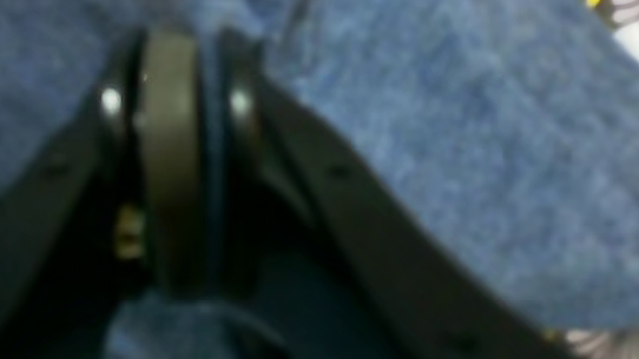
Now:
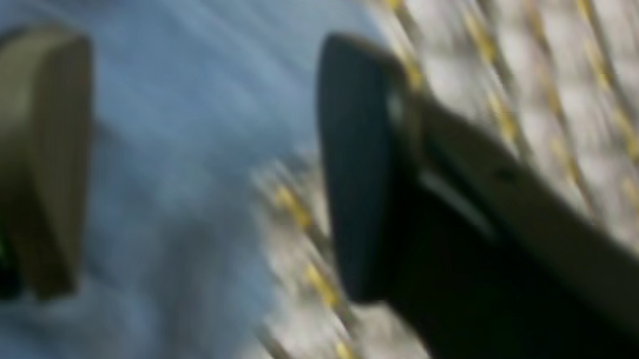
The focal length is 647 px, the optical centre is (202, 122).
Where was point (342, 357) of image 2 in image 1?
out of view
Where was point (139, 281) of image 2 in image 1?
out of view
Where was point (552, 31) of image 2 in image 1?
out of view
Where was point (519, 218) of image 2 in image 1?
on the gripper
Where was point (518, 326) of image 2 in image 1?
on the gripper
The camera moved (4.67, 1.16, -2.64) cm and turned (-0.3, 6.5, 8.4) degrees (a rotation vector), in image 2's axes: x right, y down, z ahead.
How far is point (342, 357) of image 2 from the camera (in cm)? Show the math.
Match in image 1: out of view, so can't triangulate
Depth by eye ≈ 21.4 cm
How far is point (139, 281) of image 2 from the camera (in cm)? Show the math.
Match in image 1: out of view, so can't triangulate
Depth by eye ≈ 18.5 cm
